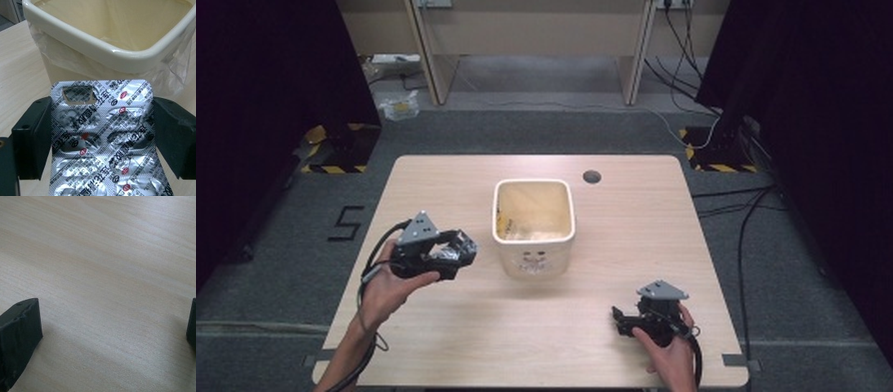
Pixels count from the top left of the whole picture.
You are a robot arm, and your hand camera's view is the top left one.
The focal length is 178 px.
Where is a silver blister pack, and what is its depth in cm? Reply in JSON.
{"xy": [105, 138], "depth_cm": 9.4}
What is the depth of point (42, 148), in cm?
8.0
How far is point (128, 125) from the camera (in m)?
0.10
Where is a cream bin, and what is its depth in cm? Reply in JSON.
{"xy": [112, 37], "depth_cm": 31.8}
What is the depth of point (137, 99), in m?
0.10
